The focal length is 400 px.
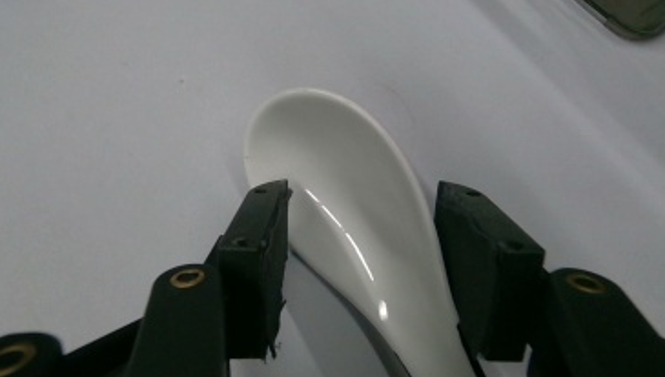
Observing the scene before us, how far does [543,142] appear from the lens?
0.397 feet

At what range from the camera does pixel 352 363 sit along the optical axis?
100 mm

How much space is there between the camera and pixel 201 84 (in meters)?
0.13

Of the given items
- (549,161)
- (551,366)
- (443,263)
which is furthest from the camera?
(549,161)

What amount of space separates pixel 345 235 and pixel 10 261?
99 millimetres

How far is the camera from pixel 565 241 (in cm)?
11.0

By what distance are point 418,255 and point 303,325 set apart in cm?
3.9

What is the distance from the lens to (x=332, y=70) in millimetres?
133

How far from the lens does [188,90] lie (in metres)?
0.13

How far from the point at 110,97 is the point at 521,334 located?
13.7 cm

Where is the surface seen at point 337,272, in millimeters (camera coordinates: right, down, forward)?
(1, 19, 88)

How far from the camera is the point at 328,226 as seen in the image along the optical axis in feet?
0.30

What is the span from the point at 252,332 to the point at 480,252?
43mm

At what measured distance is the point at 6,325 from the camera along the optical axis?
0.10 metres

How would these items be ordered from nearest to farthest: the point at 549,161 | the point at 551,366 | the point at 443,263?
the point at 551,366 → the point at 443,263 → the point at 549,161

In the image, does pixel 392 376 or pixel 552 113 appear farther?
pixel 552 113

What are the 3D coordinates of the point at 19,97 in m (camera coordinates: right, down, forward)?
(-0.108, -0.031, 0.132)

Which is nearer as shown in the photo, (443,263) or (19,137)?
(443,263)

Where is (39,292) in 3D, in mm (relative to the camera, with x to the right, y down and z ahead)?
(-82, 29, 108)

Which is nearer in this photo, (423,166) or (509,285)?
(509,285)

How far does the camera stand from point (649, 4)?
0.12m

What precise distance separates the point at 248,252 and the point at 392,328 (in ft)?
0.12

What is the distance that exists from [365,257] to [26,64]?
14.0 centimetres
